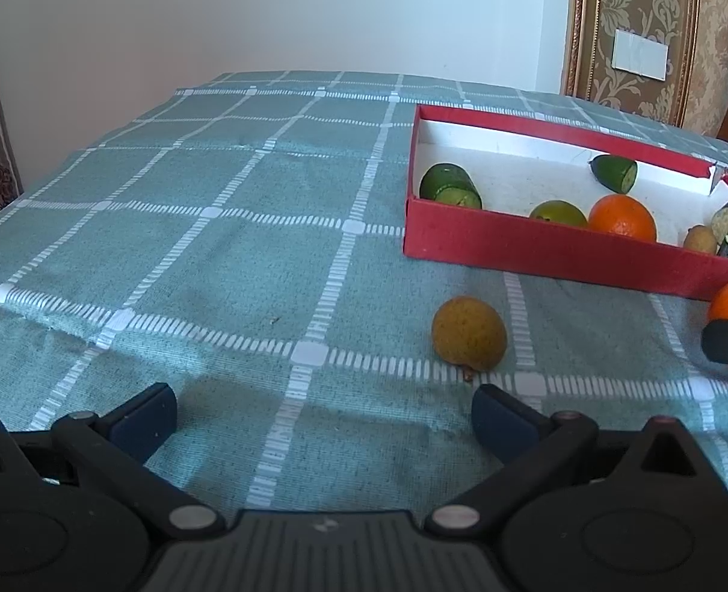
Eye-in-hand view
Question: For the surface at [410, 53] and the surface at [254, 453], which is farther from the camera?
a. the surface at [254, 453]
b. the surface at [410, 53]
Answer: b.

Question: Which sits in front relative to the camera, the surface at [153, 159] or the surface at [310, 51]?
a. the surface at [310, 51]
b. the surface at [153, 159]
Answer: b.

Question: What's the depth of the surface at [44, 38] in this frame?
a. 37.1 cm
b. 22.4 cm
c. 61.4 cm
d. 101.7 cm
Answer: c.

